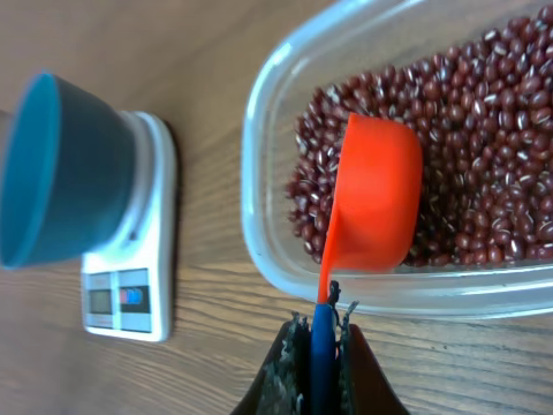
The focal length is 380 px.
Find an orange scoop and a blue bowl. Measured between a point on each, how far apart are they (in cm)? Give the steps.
Orange scoop: pixel (380, 166), depth ≈ 12.8 cm
Blue bowl: pixel (68, 167), depth ≈ 26.7 cm
Gap across the image ≈ 20.7 cm
Depth gap = 26.7 - 12.8 = 13.9 cm
Straight-line distance = √(gap across the image² + depth gap²) = √(20.7² + 13.9²) = 24.9 cm
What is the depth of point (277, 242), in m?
0.163
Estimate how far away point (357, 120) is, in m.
0.139
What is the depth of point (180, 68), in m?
0.388
